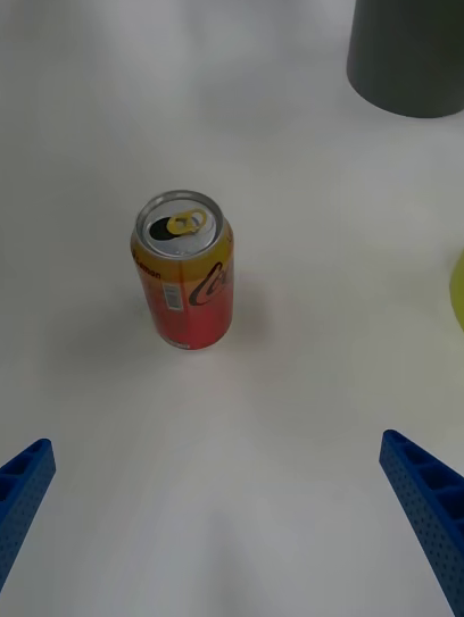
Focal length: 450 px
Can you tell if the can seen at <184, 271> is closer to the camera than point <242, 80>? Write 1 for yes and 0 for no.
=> 1
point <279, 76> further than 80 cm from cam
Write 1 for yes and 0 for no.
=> 0
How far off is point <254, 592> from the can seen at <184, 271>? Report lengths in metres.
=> 0.210
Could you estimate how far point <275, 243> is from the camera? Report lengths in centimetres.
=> 42.5
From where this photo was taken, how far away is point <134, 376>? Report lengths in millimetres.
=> 350
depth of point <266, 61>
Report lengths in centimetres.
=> 56.8
